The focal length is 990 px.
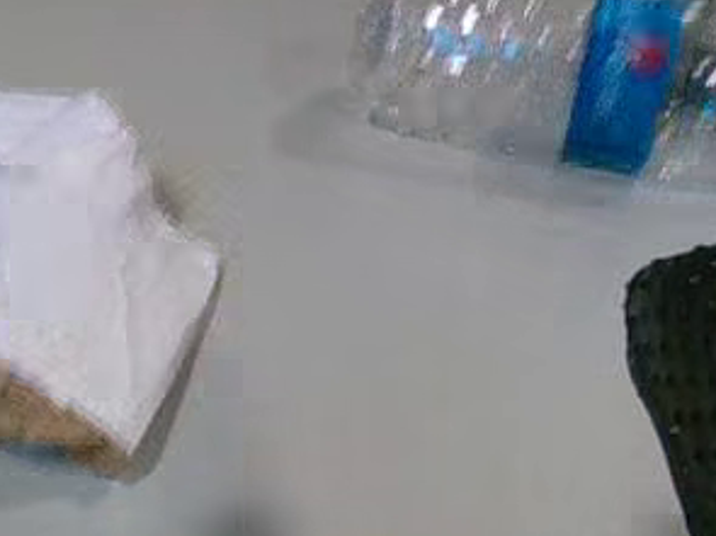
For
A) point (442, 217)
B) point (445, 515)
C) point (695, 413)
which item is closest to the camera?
point (695, 413)

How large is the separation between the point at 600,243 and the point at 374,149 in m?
0.07

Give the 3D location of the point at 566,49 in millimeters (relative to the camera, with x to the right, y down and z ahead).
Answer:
(54, -58, 263)

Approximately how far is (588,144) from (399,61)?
0.06 meters

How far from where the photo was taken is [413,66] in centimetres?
28.1

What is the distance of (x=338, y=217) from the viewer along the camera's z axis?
0.832 ft

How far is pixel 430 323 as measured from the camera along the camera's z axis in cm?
22.1

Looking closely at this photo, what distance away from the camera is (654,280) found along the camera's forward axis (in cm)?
10.1

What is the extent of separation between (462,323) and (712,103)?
4.44 inches

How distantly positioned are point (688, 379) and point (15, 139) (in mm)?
207

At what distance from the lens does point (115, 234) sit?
0.23 metres

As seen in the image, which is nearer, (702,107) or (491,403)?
(491,403)

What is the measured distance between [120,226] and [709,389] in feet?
0.54

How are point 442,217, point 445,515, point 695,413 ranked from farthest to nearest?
point 442,217 → point 445,515 → point 695,413

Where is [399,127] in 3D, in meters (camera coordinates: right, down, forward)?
(0.012, -0.042, 0.292)

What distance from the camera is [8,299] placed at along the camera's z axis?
19.9 centimetres

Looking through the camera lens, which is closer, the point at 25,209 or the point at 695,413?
the point at 695,413

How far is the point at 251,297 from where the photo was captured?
22.4 centimetres

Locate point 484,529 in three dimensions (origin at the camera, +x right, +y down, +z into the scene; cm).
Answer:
(2.1, 4.5, 17.7)

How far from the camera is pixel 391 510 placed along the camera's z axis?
179mm

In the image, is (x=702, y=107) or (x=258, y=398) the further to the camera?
(x=702, y=107)

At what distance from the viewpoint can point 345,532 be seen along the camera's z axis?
6.87 inches
